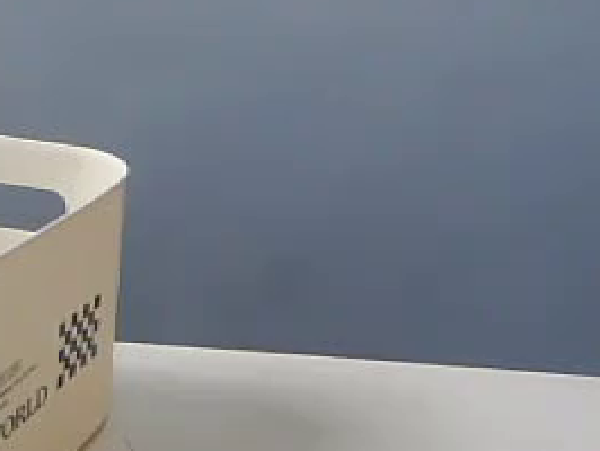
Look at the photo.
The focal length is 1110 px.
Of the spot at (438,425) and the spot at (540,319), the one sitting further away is the spot at (540,319).
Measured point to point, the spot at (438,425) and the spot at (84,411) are 20 centimetres apart.
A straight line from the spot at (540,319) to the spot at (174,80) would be 38 centimetres long.
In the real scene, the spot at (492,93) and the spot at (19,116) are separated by 40 centimetres, point to point.
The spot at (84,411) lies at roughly 56 centimetres from the camera.
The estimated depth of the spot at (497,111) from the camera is 92 centimetres.
